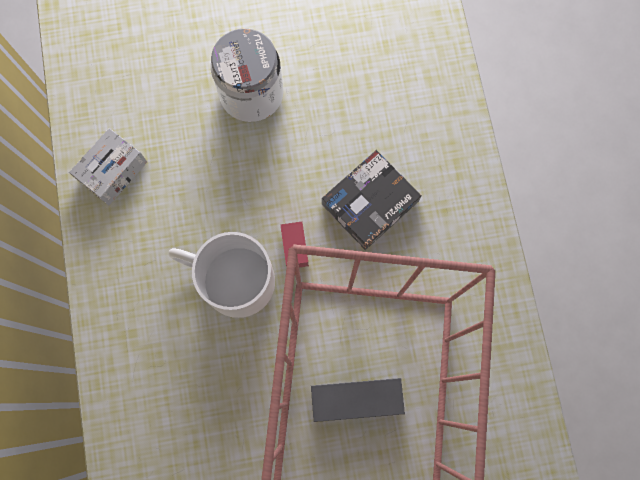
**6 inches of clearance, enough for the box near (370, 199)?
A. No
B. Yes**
B.

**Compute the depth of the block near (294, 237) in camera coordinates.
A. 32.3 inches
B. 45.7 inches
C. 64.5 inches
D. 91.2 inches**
A.

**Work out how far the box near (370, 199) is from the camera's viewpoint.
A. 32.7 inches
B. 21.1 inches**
A.

